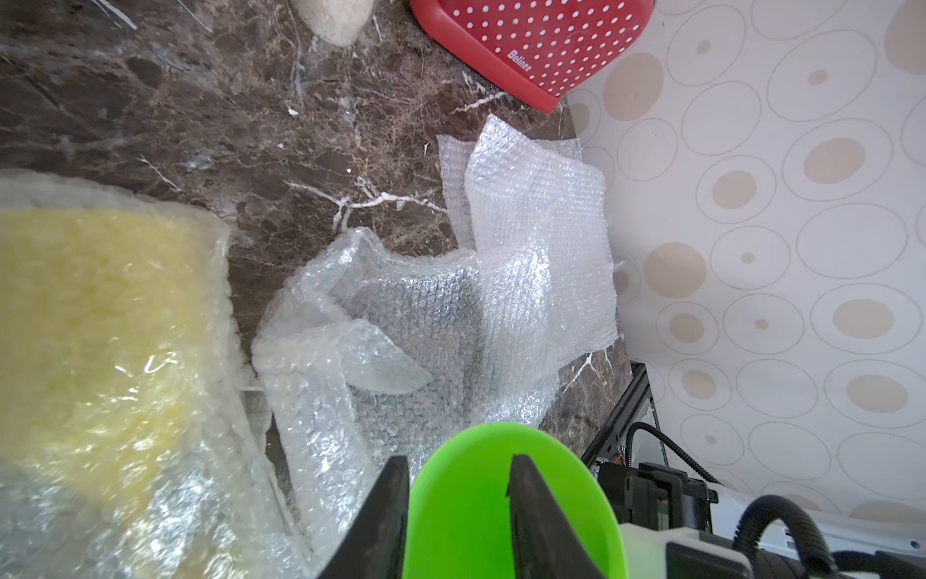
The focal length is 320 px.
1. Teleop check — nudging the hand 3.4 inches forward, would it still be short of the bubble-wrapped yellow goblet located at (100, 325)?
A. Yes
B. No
B.
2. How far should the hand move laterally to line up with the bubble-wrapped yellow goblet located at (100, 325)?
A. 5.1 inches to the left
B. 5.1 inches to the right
A.
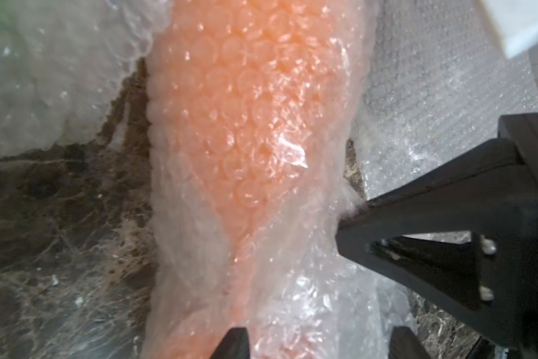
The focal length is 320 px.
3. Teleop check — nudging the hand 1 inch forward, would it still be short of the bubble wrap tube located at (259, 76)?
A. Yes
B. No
A.
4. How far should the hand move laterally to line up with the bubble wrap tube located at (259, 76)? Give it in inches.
0.8 inches to the left.
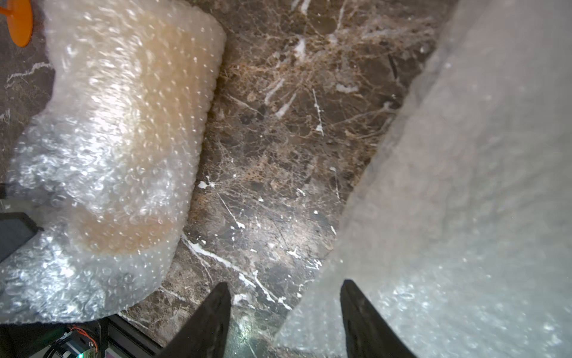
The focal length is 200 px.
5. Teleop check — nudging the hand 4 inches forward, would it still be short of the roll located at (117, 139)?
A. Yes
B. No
B.
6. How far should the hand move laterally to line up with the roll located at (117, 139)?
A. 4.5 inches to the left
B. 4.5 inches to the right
A.
